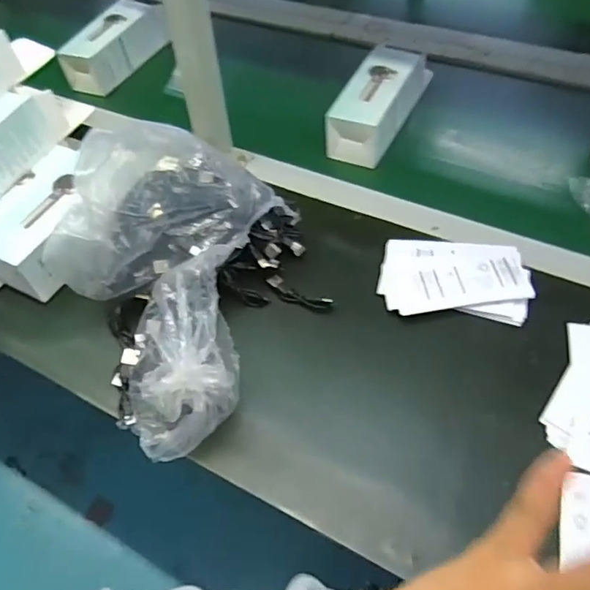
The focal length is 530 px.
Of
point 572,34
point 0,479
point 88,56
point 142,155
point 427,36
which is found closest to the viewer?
point 142,155

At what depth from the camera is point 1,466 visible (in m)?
1.233

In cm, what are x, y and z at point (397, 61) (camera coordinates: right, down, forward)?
(12.8, -29.3, 66.1)

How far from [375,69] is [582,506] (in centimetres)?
52.0

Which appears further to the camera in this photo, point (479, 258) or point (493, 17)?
point (493, 17)

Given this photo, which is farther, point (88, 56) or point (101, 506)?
point (101, 506)

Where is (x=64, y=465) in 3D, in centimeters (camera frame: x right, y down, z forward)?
(-51.9, 38.4, 119.4)

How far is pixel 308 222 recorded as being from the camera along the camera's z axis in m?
0.552

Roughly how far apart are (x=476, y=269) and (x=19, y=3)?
49.30 inches

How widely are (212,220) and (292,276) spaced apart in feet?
0.317

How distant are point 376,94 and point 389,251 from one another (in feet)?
0.693

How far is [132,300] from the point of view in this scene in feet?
1.673

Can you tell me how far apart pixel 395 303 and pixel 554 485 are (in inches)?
11.12

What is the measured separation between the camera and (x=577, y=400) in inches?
16.56

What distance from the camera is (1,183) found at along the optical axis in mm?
540

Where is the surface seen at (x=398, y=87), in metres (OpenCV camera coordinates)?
(0.124, -0.247, 0.628)

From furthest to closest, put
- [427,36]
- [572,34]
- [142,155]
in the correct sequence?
[572,34]
[427,36]
[142,155]

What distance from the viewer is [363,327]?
48.4cm

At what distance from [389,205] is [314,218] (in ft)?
0.300

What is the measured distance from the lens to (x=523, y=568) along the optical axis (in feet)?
0.677

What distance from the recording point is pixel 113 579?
1.091 m

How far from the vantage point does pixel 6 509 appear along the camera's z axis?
3.847 feet

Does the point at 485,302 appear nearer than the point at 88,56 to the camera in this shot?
Yes
